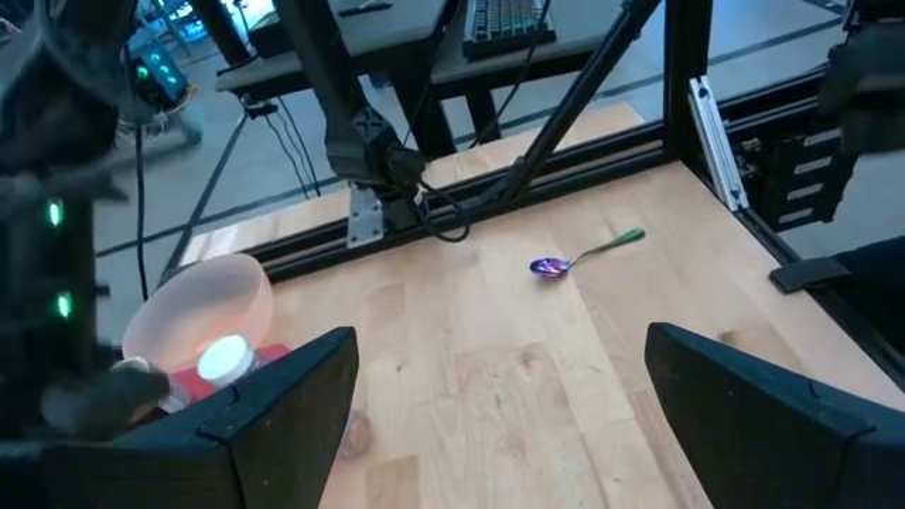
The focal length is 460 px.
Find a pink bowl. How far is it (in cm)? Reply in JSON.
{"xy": [212, 303], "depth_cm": 58.8}
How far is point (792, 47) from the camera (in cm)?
215.5
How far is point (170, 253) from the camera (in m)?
2.445
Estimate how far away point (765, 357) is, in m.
0.374
